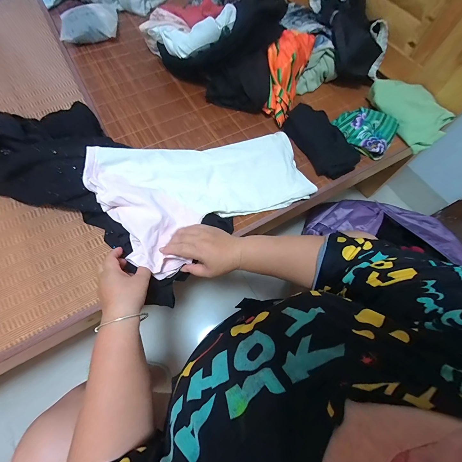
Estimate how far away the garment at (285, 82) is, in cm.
62.1
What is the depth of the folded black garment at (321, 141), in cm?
55.5
